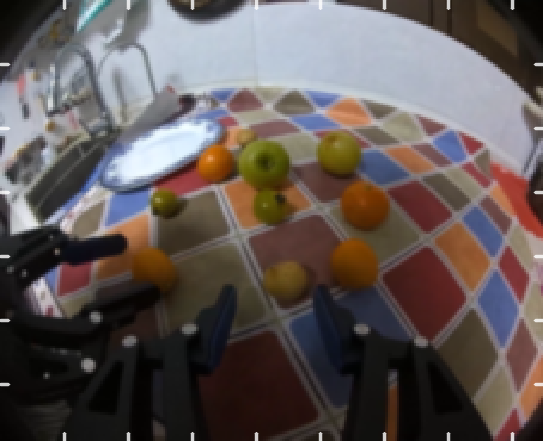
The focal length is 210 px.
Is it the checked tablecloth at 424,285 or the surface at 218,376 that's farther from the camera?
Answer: The checked tablecloth at 424,285
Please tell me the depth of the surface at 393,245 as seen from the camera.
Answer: 6.3 inches
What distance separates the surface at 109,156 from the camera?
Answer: 12.5 inches
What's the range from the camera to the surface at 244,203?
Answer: 7.7 inches
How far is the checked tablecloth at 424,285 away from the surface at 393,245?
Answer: 1.8 inches
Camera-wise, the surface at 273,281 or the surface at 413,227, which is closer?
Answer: The surface at 273,281
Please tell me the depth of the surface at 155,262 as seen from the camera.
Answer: 5.0 inches
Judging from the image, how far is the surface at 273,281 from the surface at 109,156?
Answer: 17.4 inches
